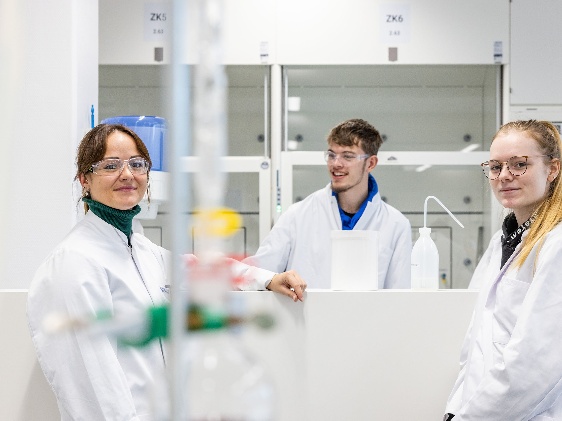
The actual distance between the spot at (554, 416) and the round eyeglasses at (511, 166) is close to 63 cm.
Along the camera's viewing axis, the woman with dark hair at (117, 290) is 182 cm out.
The 3D distance between the woman with dark hair at (117, 290) and the plastic wash bottle at (426, 256) comes to 86 cm.
The distance of the spot at (13, 400) from the spot at (405, 335) is about 111 cm.
Between the spot at (554, 416) and the plastic wash bottle at (426, 256), the object deeper in the scene is the plastic wash bottle at (426, 256).
The round eyeglasses at (511, 166) appear at a camera distance of 191 cm.
The distance between the camera and the spot at (405, 335) comes out to 211 cm.
In this image, the depth of the spot at (13, 400) is roughly 208 cm.
